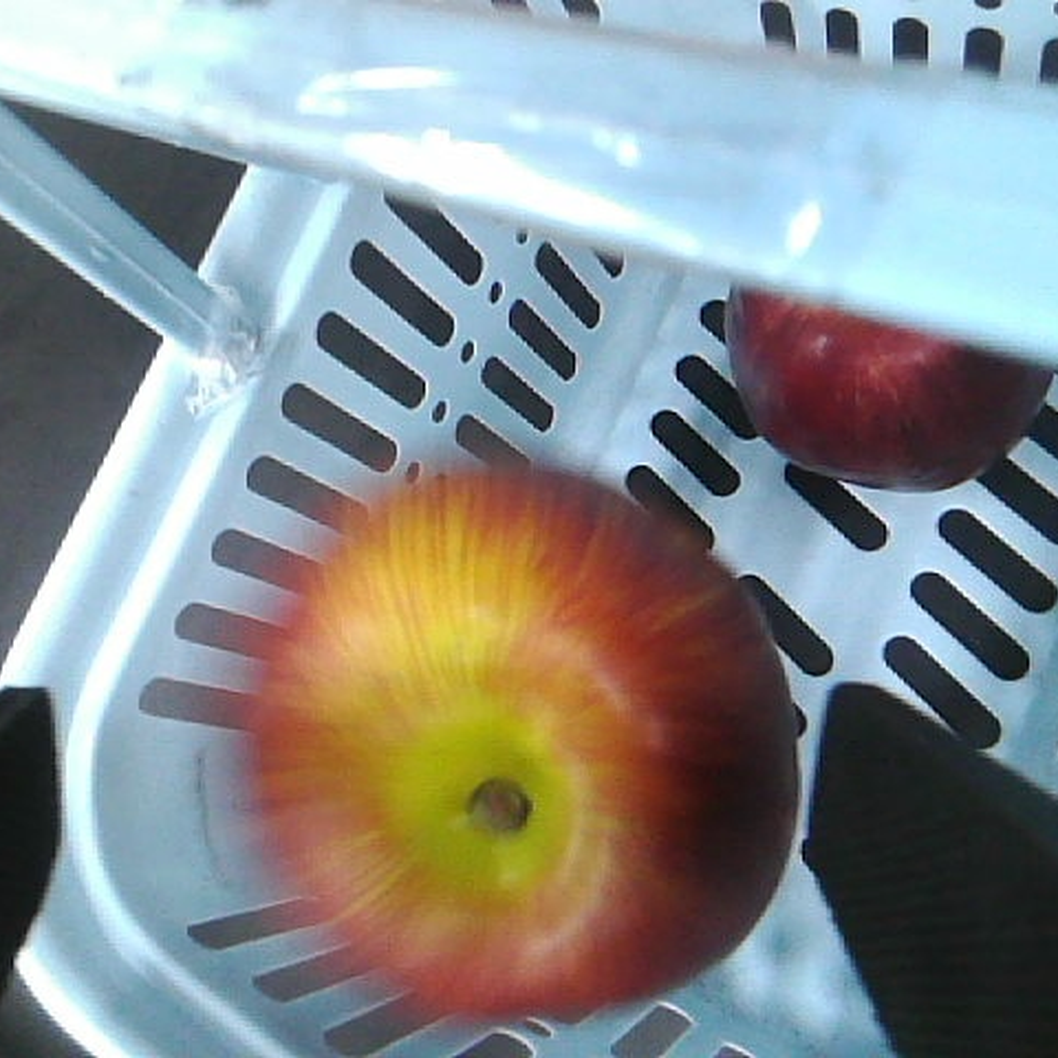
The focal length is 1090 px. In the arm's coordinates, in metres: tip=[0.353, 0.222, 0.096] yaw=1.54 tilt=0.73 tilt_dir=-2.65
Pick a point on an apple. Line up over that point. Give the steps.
Apple: pixel (516, 805)
Spot straight below the gripper: (511, 769)
Error right in the image ≈ 0.000 m
Error up in the image ≈ -0.005 m
Image right, in the arm's axes = (cos(yaw), sin(yaw)) = (cos(1.54), sin(1.54)) = (0.031, 1.000)
Image up, in the arm's axes = (-sin(yaw), cos(yaw)) = (-1.000, 0.031)
Move = error right × image right + error up × image up = 0.000 × (0.031, 1.000) + (-0.005) × (-1.000, 0.031) = (0.005, 0.000) m
New position = tip + move = (0.353, 0.222) + (0.005, 0.000) = (0.358, 0.222) m
Length of the move = √(0.005² + 0.000²) = 0.005 m
Lined up before moving (within 0.02 m)? 0.005 < 0.02, so yes
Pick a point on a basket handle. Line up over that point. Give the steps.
Basket handle: pixel (616, 133)
Spot straight below the gripper: (511, 769)
Error right in the image ≈ 0.032 m
Error up in the image ≈ 0.047 m
Image right, in the arm's axes = (cos(yaw), sin(yaw)) = (cos(1.54), sin(1.54)) = (0.031, 1.000)
Image up, in the arm's axes = (-sin(yaw), cos(yaw)) = (-1.000, 0.031)
Move = error right × image right + error up × image up = 0.032 × (0.031, 1.000) + 0.047 × (-1.000, 0.031) = (-0.046, 0.033) m
New position = tip + move = (0.353, 0.222) + (-0.046, 0.033) = (0.307, 0.255) m
Length of the move = √((-0.046)² + 0.033²) = 0.057 m
Lined up before moving (within 0.02 m)? 0.057 ≥ 0.02, so no
